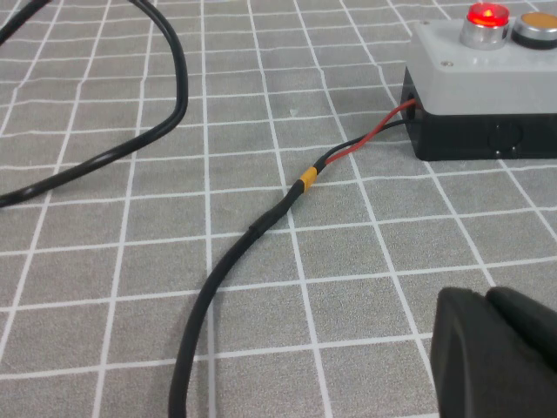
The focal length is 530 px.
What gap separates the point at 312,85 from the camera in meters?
0.42

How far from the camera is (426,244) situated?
0.29 metres

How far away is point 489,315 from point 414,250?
196 millimetres

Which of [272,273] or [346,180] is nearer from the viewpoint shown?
[272,273]

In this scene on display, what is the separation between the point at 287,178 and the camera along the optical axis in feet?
1.11

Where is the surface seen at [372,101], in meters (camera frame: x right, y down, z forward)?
(0.075, -0.087, 0.402)

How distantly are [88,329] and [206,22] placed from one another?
0.36 m

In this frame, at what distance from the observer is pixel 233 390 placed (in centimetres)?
23.2

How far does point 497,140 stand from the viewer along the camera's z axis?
33.5 centimetres

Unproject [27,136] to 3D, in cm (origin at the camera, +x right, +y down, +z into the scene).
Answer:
(-17.6, -5.7, 38.1)

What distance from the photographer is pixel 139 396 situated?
231mm

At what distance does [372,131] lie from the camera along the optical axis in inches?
14.23

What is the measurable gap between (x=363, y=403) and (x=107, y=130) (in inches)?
10.45

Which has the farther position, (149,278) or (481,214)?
(481,214)

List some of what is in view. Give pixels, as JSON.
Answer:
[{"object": "black cable", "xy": [234, 261]}]

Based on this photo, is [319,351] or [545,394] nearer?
[545,394]

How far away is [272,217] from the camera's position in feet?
1.00

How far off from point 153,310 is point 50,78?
271 millimetres
